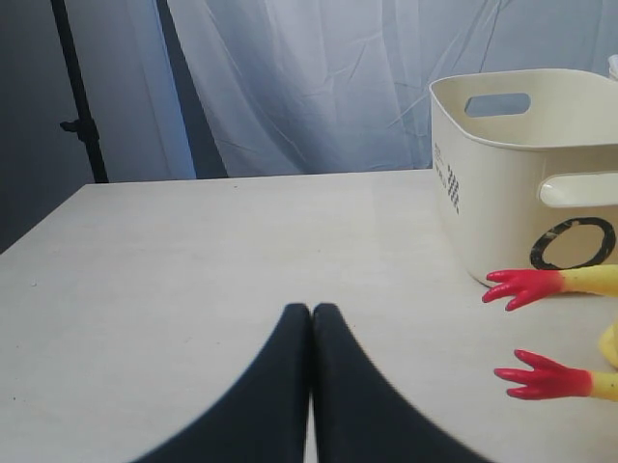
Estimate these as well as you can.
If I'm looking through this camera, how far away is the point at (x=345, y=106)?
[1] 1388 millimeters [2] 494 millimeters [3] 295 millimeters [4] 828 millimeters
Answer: 4
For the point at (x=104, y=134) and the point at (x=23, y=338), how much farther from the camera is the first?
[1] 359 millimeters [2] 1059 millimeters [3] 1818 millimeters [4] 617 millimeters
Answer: 4
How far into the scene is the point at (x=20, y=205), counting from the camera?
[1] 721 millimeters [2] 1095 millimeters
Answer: 2
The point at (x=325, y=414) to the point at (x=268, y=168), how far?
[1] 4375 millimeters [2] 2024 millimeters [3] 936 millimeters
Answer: 3
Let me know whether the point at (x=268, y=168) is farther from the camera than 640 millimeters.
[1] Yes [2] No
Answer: 1
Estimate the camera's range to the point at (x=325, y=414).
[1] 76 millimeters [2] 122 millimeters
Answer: 1
